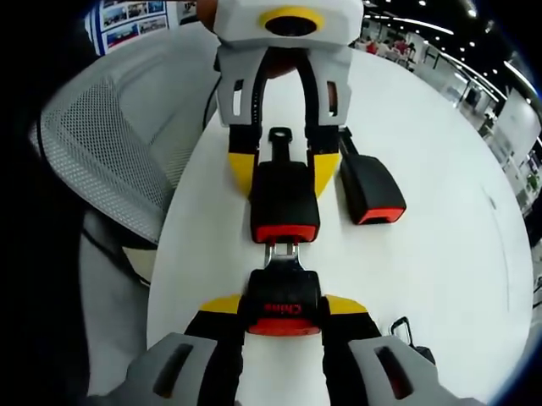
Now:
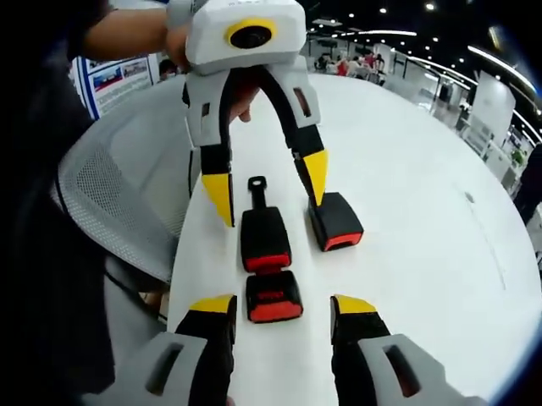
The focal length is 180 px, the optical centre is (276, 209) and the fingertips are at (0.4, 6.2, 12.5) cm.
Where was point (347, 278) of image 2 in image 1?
[376, 259]
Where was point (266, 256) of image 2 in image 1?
[284, 225]
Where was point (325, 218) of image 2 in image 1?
[364, 184]
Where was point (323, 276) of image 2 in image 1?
[352, 253]
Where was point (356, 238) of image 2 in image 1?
[396, 215]
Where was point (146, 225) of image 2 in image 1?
[143, 177]
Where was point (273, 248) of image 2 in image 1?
[294, 215]
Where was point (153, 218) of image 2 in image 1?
[154, 169]
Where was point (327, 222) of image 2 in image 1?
[366, 189]
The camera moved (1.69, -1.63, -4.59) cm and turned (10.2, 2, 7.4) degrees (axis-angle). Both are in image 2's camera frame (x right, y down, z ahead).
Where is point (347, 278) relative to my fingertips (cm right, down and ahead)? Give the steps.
In image 1: (376, 259)
Lens distortion: too large to triangulate
Estimated depth ~ 18.1 cm
Right of the camera ~ 7.9 cm
Down from the camera ~ 7.7 cm
From the fingertips = (right, down, depth) - fingertips = (7.9, 7.7, 18.1) - (0.4, 6.2, 12.5) = (7.5, 1.5, 5.6) cm
Would the fingertips close on that exact spot? no
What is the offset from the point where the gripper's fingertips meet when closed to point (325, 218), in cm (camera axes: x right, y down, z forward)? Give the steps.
In image 1: (364, 184)
Lens distortion: too large to triangulate
Estimated depth ~ 20.0 cm
Right of the camera ~ 5.6 cm
Down from the camera ~ 1.0 cm
From the fingertips = (right, down, depth) - fingertips = (5.6, 1.0, 20.0) - (0.4, 6.2, 12.5) = (5.2, -5.2, 7.5) cm
Would the fingertips close on that exact spot? no
